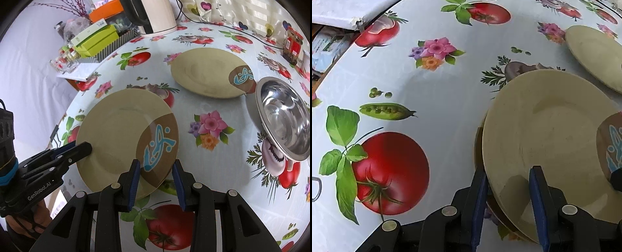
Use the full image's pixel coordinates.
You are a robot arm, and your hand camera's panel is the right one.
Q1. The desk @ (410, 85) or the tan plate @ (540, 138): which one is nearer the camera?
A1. the tan plate

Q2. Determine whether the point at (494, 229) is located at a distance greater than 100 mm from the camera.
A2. yes

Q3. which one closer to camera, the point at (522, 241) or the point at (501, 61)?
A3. the point at (522, 241)

